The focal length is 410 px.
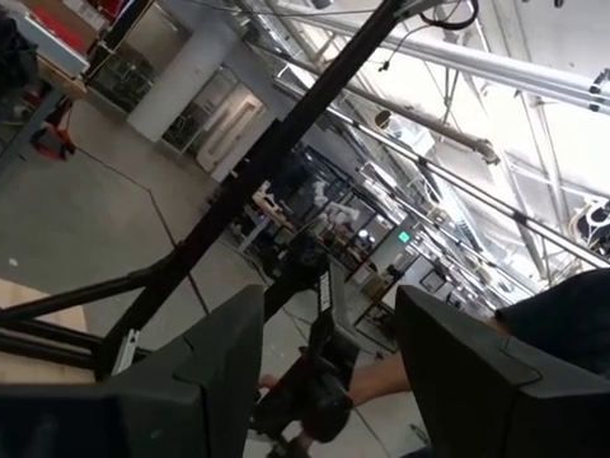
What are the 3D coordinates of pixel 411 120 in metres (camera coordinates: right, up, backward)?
(1.243, 1.278, -4.867)

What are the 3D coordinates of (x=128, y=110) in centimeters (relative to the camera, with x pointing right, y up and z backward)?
(-250.6, 169.1, -578.7)

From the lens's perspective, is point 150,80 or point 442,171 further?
point 150,80

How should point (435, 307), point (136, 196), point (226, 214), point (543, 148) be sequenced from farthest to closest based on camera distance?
point (136, 196) → point (543, 148) → point (226, 214) → point (435, 307)

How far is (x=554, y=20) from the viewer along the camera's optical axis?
2.73 meters

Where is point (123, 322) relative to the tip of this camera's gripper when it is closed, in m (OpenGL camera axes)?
(-0.339, -0.150, -0.630)

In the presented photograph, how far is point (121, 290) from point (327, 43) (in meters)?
5.27

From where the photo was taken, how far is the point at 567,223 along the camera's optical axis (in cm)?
453.7

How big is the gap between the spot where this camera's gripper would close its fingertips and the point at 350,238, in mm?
5527

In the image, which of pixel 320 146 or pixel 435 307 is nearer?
pixel 435 307

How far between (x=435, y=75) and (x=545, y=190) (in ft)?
5.65

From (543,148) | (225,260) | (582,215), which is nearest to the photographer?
(543,148)

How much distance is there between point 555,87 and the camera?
2668mm

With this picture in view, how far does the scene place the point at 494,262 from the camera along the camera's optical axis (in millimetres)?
5374

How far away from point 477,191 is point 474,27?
2.10 meters

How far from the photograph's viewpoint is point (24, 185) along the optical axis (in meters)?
3.08

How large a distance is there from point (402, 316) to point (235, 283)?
480.1cm

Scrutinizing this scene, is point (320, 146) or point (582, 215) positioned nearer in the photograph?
point (582, 215)

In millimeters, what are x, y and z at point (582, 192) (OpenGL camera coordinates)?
(2805, 367, -4188)

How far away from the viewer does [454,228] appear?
18.182ft

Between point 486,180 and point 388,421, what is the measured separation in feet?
9.99

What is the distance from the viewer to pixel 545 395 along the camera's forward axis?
0.181 ft

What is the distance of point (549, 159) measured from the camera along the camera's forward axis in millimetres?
3906

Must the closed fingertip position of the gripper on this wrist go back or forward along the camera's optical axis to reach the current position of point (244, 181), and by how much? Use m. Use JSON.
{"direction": "forward", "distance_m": 0.607}

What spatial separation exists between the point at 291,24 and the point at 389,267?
137.64 inches

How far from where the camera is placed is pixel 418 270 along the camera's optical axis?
17.979 feet

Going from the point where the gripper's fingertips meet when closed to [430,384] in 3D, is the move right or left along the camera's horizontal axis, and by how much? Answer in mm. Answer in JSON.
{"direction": "right", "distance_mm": 18}
